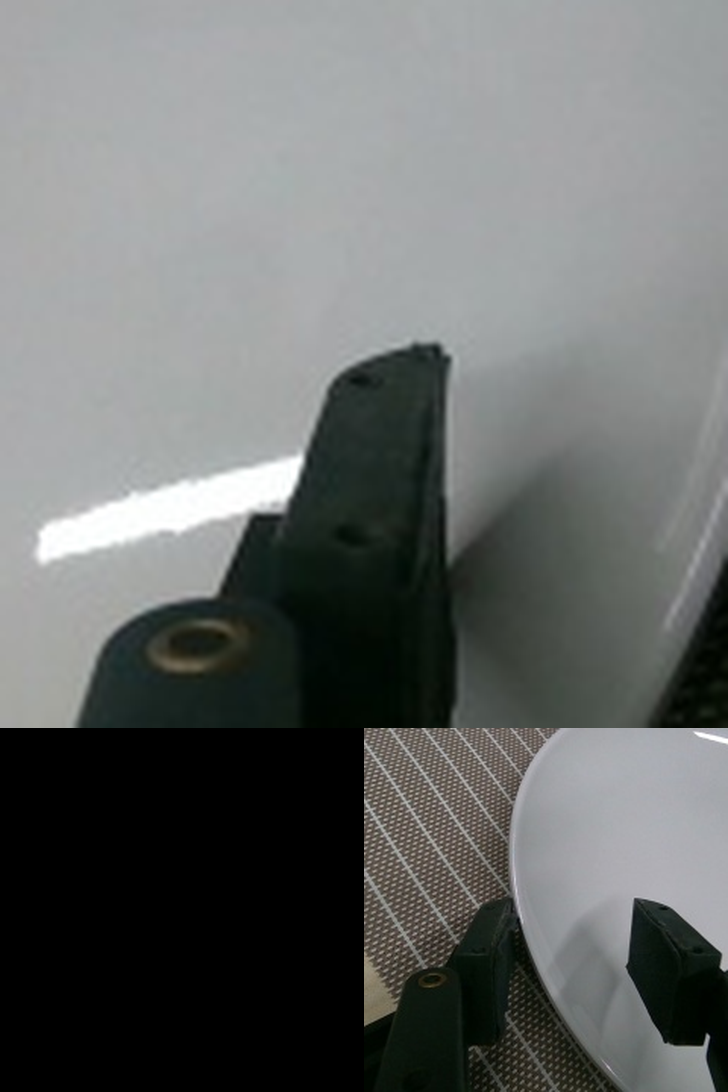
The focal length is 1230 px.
### From this vantage point, how far off is the plate @ column 155, row 166?
1. 16 cm
2. 10 cm
1. 16 cm

### Could you estimate how far the point at column 662, row 425 is from the camera?
1. 18 cm
2. 26 cm
3. 9 cm
4. 13 cm
3. 9 cm

### The point at column 14, row 171 and the point at column 499, row 544: which one is nearer to the camera?
1. the point at column 14, row 171
2. the point at column 499, row 544
2. the point at column 499, row 544

### is the point at column 296, row 239 behind the point at column 8, row 330 depth-wise
1. Yes
2. No
2. No

